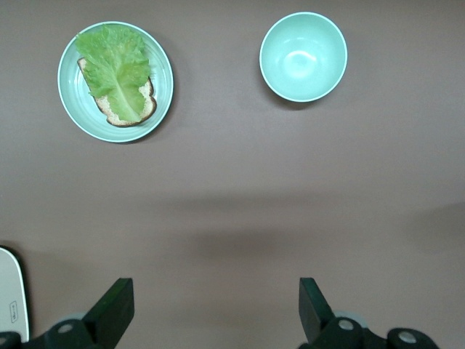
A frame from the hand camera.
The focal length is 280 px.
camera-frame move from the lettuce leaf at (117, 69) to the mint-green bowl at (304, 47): 31 centimetres right, 4 centimetres up and 1 centimetre forward
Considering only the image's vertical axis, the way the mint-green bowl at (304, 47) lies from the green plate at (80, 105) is up.
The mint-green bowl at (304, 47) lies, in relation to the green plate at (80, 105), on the right side of it in the image.
